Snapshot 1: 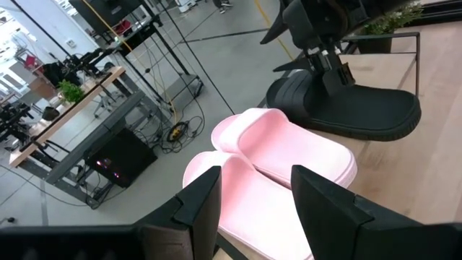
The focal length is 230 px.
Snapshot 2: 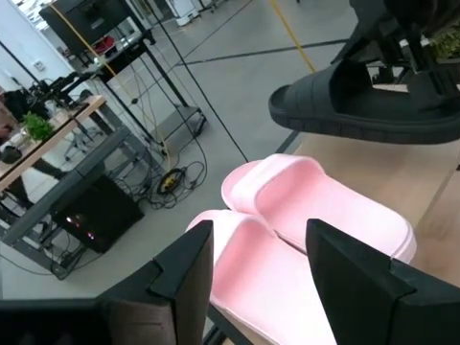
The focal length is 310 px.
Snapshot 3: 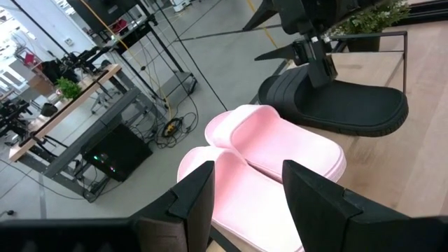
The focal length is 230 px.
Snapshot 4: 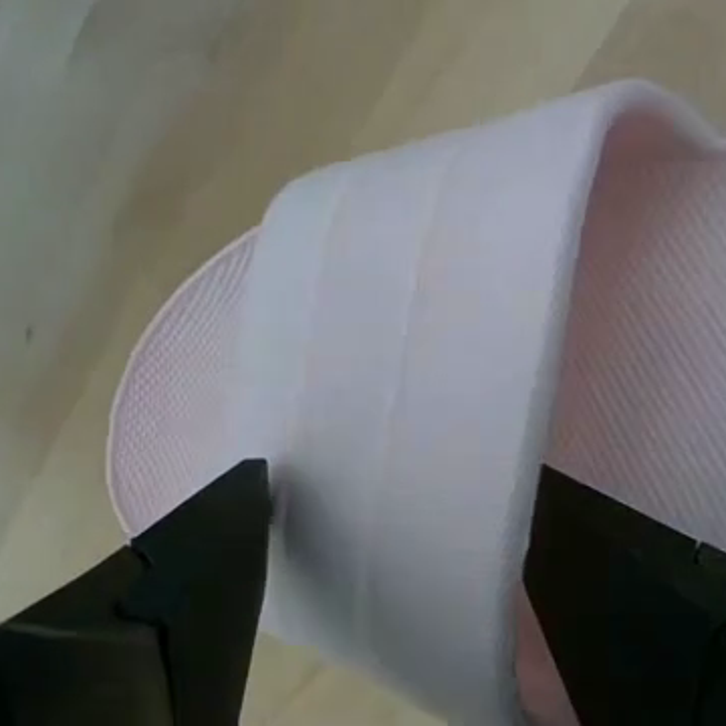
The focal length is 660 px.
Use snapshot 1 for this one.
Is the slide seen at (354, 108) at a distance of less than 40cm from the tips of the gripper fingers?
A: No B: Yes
B
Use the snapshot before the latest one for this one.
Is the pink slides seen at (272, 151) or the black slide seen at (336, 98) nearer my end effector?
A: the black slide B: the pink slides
B
